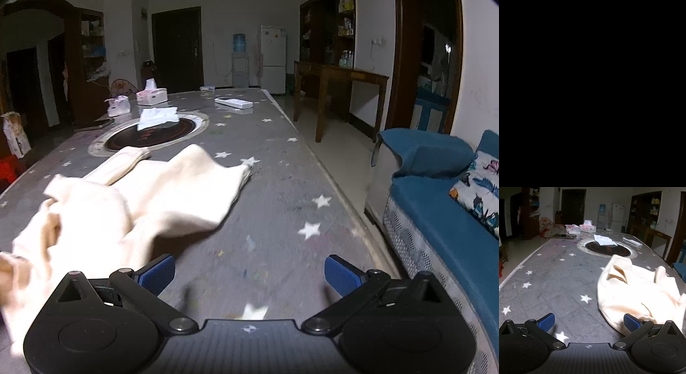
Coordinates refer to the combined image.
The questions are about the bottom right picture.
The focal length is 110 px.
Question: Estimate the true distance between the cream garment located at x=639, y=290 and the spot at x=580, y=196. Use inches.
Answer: Somewhere around 201.8 inches.

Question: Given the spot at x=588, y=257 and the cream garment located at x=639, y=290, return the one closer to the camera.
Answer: It looks like the cream garment located at x=639, y=290 is nearer.

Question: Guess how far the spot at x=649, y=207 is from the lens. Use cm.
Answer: The depth is 264.2 centimeters.

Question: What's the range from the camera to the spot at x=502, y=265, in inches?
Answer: The depth is 63.0 inches.

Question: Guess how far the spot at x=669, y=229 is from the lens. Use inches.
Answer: Maybe 73.4 inches.

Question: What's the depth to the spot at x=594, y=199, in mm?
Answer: Around 3753 millimeters.

